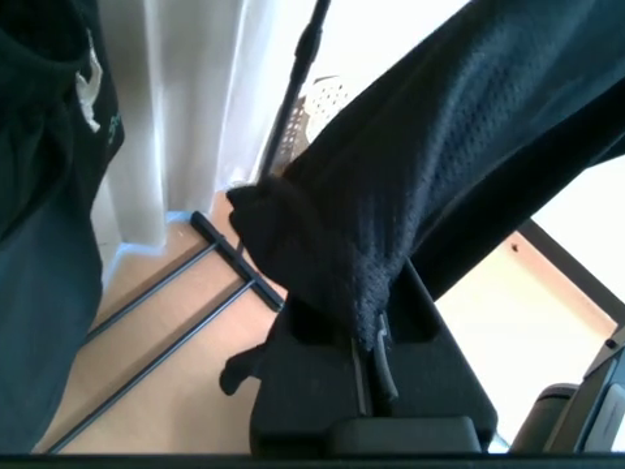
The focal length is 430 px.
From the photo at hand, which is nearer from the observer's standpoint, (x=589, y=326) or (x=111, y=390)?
(x=111, y=390)

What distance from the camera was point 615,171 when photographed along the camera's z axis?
1.409 m

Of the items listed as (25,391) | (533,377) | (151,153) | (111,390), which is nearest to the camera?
(25,391)

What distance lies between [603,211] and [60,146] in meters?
1.738

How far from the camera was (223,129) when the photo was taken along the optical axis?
1.007 m

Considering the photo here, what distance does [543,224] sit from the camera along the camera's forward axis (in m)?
1.701

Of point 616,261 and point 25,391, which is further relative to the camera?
point 616,261

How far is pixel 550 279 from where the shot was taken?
168.3 cm

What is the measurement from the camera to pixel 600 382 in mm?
437

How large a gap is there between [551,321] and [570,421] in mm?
1326

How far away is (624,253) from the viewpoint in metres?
1.533

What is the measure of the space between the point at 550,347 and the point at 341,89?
1186 millimetres

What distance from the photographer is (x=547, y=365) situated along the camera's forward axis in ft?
4.848

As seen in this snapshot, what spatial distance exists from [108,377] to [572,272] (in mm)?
1702

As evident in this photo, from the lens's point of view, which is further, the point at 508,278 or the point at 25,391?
the point at 508,278

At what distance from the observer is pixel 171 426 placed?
1059 mm

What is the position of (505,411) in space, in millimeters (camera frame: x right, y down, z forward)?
(624, 571, 1345)

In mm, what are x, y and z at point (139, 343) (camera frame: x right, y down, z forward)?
(-467, 294, 1137)

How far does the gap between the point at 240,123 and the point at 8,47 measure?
916 millimetres

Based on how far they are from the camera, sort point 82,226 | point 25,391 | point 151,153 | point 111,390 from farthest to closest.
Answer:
point 111,390 > point 151,153 > point 82,226 > point 25,391

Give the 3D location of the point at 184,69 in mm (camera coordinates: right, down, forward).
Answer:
(-241, -309, 787)

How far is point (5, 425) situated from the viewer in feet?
1.158

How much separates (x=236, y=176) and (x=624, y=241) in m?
1.406
